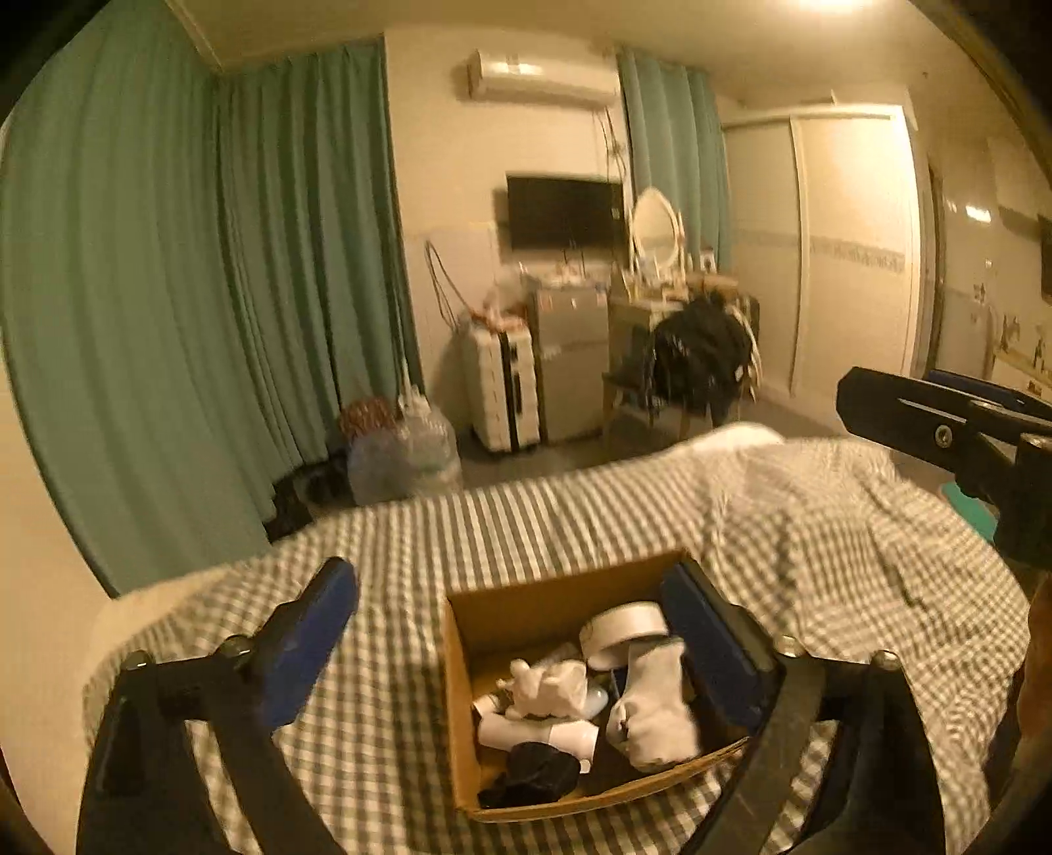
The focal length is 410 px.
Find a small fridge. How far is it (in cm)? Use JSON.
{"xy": [567, 319], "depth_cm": 189.8}
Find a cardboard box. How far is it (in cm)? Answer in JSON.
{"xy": [494, 627], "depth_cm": 34.6}
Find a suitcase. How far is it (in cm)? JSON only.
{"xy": [498, 360], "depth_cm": 181.5}
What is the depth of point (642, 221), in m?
2.124
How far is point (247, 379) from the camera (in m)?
1.734
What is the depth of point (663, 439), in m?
1.934
